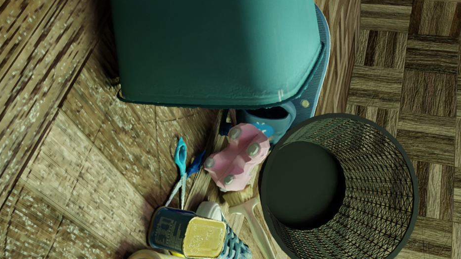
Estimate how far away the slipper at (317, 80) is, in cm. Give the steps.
Opposite edges: (319, 7), (289, 129)
Real size across the view ≈ 23.5 cm
Size in the image = √((319 − 289)² + (129 − 7)²) = 126 px
Focal length ≈ 460 px
Distance from the camera = focal length × real size / size in the image = 460 × 23.5 / 126 = 85.8 cm
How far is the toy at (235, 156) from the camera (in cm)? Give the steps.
Opposite edges: (260, 130), (216, 185)
Real size across the view ≈ 11.5 cm
Size in the image = √((260 − 216)² + (185 − 130)²) = 70 px
Distance from the camera = focal length × real size / size in the image = 460 × 11.5 / 70 = 75.6 cm
